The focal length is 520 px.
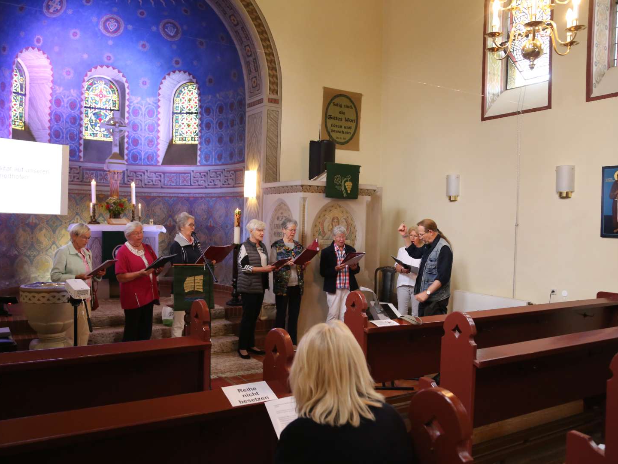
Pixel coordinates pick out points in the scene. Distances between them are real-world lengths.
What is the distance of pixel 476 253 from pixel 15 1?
6.97 meters

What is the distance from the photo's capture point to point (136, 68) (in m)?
8.66

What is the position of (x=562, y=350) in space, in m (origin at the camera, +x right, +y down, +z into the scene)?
(1.52, 0.71, 3.16)

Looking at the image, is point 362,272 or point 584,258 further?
point 362,272

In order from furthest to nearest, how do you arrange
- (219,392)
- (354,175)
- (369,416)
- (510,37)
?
(354,175) → (510,37) → (219,392) → (369,416)

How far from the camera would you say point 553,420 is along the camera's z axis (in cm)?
361

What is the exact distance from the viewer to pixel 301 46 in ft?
24.3

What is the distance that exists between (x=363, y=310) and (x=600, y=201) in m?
3.32

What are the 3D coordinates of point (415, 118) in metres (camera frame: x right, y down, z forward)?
(1.55, -1.65, 7.62)

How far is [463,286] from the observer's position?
684 cm

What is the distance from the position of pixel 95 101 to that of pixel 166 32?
162cm

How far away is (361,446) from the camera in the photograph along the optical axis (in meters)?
1.48

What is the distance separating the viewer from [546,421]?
3.66 metres

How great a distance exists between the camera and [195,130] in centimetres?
895

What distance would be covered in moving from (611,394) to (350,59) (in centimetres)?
649

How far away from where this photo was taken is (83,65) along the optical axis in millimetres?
8216

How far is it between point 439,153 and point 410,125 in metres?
0.73

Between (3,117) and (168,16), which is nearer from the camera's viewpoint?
(3,117)

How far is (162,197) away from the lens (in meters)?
8.71

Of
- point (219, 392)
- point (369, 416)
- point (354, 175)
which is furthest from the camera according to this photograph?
point (354, 175)

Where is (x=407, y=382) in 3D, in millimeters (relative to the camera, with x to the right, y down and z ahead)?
(936, 1432, 4977)

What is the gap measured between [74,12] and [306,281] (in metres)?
5.48

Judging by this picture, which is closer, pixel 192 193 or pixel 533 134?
pixel 533 134
